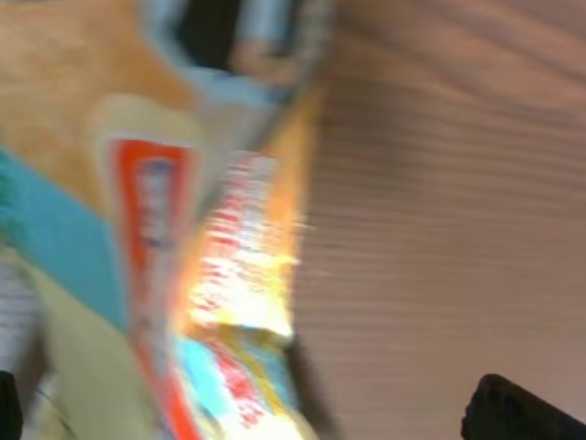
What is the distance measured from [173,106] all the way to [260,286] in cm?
6.1

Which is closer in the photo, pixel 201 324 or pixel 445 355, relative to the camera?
pixel 201 324

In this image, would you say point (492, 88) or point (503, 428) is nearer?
point (503, 428)

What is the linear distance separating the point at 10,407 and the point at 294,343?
110 mm

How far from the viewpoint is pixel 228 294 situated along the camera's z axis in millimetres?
144

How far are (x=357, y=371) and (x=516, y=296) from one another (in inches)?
3.11

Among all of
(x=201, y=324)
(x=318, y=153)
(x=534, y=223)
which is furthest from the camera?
(x=534, y=223)

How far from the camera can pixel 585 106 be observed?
0.225 metres

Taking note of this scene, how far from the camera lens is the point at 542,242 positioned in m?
0.228

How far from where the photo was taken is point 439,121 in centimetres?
19.7

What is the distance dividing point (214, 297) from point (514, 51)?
0.152 meters

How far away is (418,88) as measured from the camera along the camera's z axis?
191 millimetres

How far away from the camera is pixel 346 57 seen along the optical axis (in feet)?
0.581

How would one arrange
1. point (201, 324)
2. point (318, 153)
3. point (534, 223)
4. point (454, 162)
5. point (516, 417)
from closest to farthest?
point (516, 417), point (201, 324), point (318, 153), point (454, 162), point (534, 223)

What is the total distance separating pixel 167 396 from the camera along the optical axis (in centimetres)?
12.5

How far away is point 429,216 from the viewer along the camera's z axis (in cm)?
20.2

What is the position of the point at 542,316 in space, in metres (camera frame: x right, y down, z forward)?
(0.109, 0.043, 0.236)

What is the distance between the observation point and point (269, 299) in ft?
0.520

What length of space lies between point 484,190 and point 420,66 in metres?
0.057

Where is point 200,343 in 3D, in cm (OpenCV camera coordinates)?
(-2.5, 3.3, 13.6)

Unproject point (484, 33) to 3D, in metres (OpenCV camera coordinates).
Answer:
(0.071, -0.070, 0.198)

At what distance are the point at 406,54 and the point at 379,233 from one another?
65mm

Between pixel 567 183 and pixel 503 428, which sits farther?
pixel 567 183
